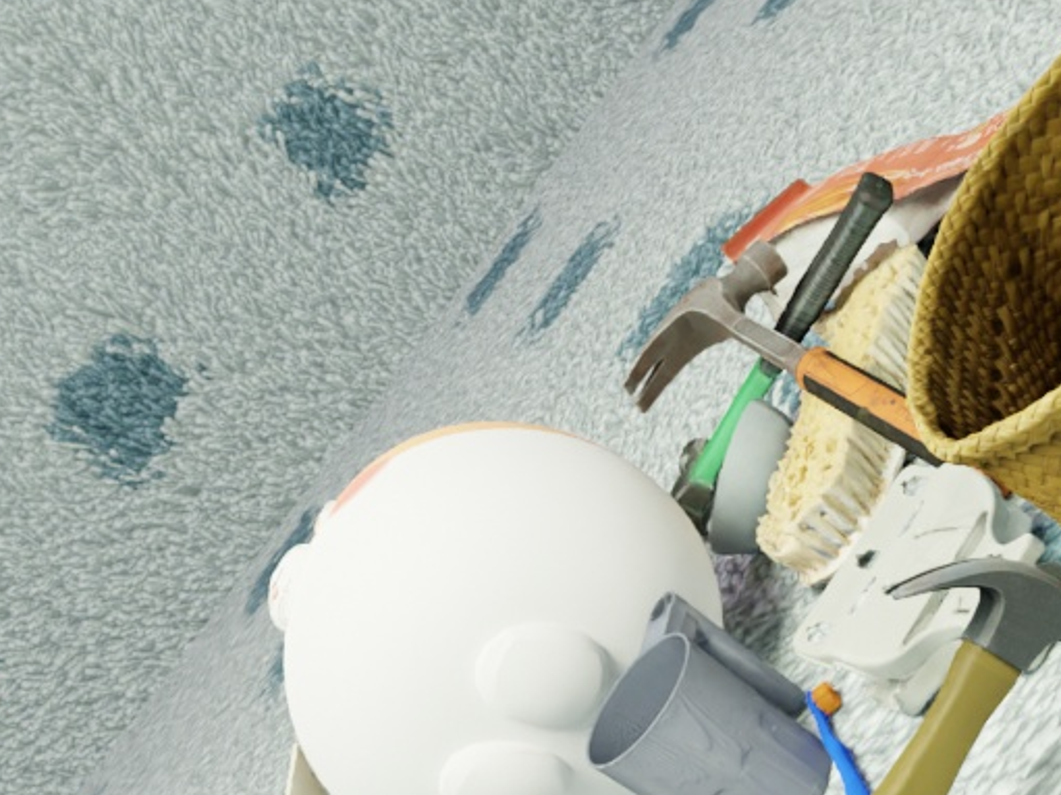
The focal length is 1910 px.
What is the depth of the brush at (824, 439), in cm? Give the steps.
Edge pixels: (912, 242), (806, 584)
Physical span parallel to the image plane ≈ 22.8 cm
Span in the image = sqrt((912 - 806)^2 + (584 - 242)^2) = 358 px
Distance from the camera = focal length * physical span / span in the image = 1910 * 22.8 / 358 = 121.6 cm
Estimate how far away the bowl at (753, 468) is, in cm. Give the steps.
Edge pixels: (767, 402), (727, 555)
Physical span parallel to the image plane ≈ 10.4 cm
Span in the image = sqrt((767 - 727)^2 + (555 - 402)^2) = 158 px
Distance from the camera = focal length * physical span / span in the image = 1910 * 10.4 / 158 = 125.7 cm
